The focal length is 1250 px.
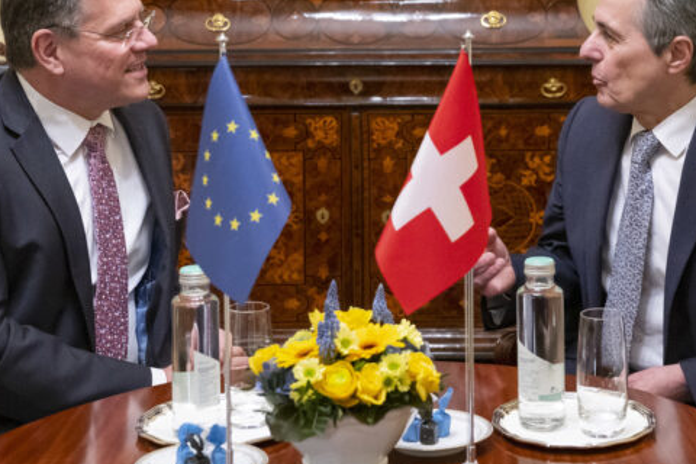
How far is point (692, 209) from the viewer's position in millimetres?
2093

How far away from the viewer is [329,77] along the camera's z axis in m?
4.12

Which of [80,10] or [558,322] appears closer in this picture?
[558,322]

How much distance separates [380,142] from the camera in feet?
13.6

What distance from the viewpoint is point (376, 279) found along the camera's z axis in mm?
4251

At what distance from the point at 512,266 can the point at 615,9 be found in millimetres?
497

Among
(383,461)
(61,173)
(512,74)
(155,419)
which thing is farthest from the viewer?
(512,74)

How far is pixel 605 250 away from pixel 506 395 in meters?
0.62

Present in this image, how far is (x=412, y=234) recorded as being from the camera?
1376mm

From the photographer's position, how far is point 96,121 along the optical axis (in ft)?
7.54

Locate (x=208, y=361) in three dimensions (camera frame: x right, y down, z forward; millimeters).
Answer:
(-178, 165, 1580)

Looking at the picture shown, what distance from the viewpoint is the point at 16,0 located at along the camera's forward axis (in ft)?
7.18

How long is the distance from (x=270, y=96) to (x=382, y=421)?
9.62 feet

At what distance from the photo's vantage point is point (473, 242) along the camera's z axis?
1374mm

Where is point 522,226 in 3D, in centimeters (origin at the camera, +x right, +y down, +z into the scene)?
(59, -2, 419)

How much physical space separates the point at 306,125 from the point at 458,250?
2.82m

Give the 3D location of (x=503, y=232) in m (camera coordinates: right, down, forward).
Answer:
(0.52, 0.00, 4.18)

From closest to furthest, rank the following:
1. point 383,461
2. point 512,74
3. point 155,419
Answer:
point 383,461 → point 155,419 → point 512,74

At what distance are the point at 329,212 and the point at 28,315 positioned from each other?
7.37ft

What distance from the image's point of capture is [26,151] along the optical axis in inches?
81.4

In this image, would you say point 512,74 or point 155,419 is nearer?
point 155,419

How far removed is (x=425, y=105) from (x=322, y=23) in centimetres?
49
